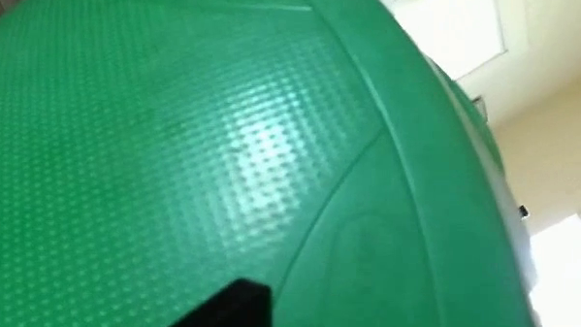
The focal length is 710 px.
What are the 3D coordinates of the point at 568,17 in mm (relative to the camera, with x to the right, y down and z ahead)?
(1466, -767, 3787)

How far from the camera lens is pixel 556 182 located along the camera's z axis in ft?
14.457

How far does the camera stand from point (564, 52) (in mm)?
4143

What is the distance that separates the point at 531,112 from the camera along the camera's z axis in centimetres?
455.3

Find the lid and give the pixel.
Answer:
(95, 168)

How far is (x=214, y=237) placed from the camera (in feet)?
0.521

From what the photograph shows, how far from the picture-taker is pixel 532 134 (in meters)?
4.524

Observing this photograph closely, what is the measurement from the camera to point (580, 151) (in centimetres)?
436.2

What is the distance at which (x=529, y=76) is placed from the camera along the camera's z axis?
4.219 m

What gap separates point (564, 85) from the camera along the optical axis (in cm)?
448.6
